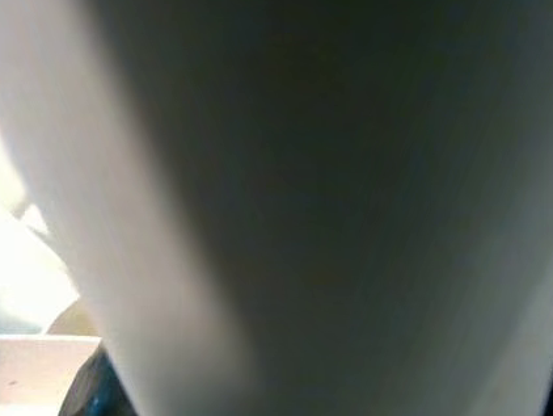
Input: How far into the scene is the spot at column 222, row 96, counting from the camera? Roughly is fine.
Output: Roughly 4 cm.
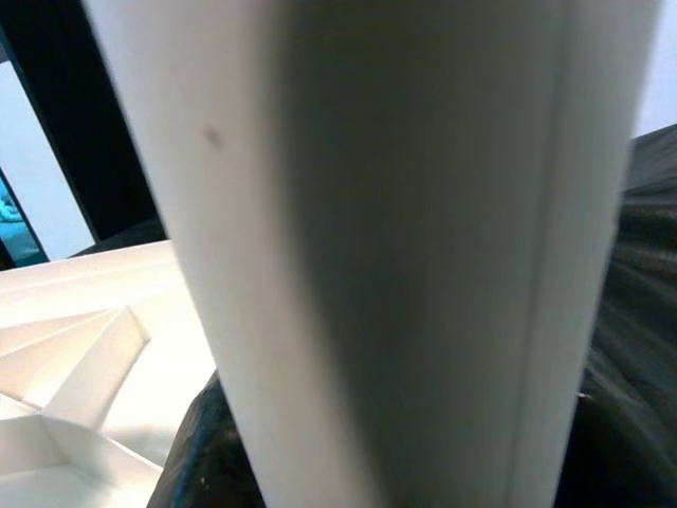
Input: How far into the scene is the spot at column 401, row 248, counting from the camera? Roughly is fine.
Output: Roughly 5 cm.
